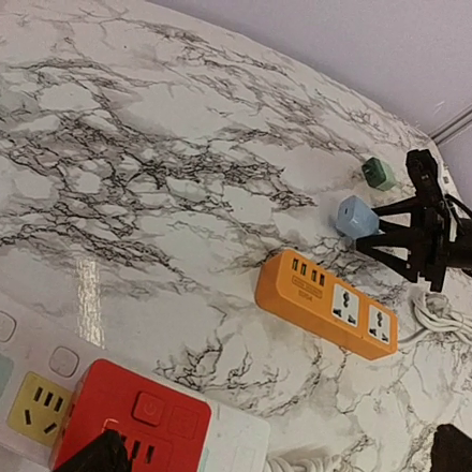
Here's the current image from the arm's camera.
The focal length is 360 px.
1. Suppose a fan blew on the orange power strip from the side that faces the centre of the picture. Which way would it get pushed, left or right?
right
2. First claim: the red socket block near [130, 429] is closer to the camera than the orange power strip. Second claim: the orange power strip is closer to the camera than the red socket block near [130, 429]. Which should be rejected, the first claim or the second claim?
the second claim
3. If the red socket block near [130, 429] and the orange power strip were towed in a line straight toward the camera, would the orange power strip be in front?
no
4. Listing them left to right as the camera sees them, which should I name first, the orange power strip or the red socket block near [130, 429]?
the red socket block
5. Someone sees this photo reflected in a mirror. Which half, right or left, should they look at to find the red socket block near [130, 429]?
right
